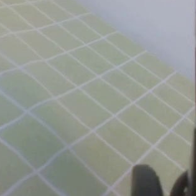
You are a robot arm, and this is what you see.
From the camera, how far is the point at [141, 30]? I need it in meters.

Depth: 0.51 m.

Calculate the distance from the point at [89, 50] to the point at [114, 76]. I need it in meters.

They're about 0.05 m apart.

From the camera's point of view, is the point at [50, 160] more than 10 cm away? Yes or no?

yes

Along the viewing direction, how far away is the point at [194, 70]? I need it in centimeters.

Close to 48 cm.

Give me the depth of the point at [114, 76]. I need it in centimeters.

The point at [114, 76] sits about 42 cm away.

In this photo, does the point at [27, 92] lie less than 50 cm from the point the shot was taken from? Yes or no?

yes

